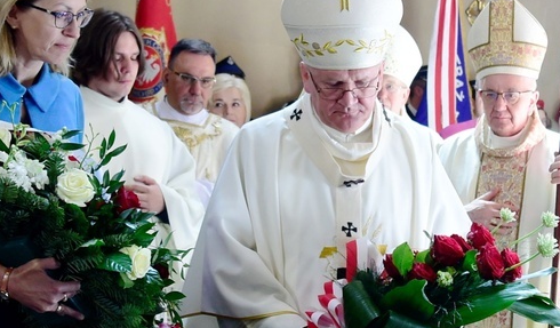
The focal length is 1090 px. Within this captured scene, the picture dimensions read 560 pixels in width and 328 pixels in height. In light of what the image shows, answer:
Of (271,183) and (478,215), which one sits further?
(478,215)

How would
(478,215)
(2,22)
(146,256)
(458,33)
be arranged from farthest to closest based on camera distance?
1. (458,33)
2. (478,215)
3. (2,22)
4. (146,256)

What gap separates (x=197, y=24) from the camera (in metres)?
7.72

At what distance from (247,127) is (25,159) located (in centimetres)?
104

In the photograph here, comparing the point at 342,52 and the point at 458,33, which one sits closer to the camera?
the point at 342,52

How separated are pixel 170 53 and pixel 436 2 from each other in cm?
397

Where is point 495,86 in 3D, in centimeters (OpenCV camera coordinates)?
(103, -37, 524)

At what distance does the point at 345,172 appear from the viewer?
11.3 ft

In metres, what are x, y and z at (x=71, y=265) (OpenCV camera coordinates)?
(-0.52, 0.25, 2.69)

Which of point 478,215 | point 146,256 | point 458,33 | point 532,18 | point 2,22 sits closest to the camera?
point 146,256

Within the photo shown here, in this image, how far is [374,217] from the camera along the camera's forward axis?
3387 mm

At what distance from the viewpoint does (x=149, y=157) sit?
15.8 ft

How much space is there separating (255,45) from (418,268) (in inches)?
215

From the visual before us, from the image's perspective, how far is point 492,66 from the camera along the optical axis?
537cm

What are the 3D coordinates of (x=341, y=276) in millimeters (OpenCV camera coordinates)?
(181, 331, 3224)

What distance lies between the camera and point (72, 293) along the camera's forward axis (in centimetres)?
273

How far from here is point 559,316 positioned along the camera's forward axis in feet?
9.40

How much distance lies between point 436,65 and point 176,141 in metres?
3.95

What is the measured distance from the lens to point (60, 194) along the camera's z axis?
266 centimetres

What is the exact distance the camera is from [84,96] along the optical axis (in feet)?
15.6

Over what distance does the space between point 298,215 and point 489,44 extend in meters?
2.39

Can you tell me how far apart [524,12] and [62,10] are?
2.98 m

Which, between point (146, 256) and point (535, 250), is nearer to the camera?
point (146, 256)
